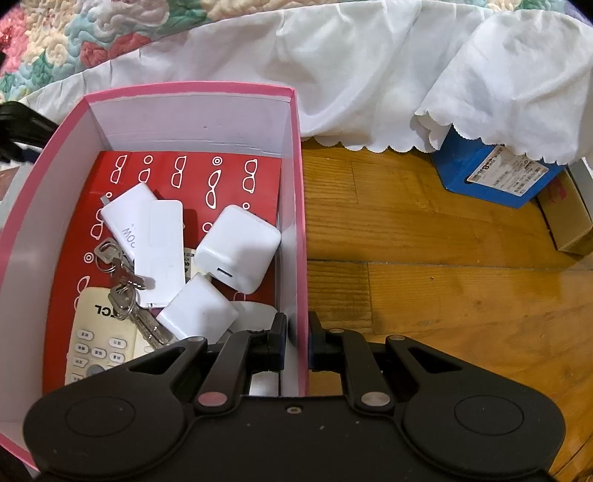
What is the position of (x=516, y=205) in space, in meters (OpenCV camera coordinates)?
(0.363, -0.084, 0.335)

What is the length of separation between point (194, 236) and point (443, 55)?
0.336 meters

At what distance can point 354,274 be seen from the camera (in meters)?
0.254

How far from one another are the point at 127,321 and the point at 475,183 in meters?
0.412

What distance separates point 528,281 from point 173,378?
42.7cm

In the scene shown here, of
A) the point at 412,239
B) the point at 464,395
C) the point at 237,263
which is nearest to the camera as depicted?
the point at 464,395

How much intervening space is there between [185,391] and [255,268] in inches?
5.37

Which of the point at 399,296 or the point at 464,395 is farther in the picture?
the point at 399,296

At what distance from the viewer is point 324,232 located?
269mm

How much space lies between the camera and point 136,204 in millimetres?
197

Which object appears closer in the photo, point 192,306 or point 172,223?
point 192,306

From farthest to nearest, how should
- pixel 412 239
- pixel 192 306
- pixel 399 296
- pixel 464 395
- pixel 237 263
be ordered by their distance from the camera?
pixel 412 239 → pixel 399 296 → pixel 237 263 → pixel 192 306 → pixel 464 395

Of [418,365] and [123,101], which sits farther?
[123,101]

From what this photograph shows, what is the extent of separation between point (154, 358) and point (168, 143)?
9.14 inches

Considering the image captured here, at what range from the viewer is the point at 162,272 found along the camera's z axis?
18.2 cm

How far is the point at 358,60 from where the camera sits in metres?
0.219

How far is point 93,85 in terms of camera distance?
224mm

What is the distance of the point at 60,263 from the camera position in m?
0.176

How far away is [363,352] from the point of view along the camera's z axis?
79 millimetres

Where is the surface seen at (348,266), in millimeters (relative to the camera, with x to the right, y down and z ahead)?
(53, 8, 257)

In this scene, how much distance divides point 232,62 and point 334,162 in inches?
6.60

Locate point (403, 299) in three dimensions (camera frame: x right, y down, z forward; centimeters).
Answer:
(10.6, 4.0, 24.9)

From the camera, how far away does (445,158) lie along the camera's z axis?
31.1cm
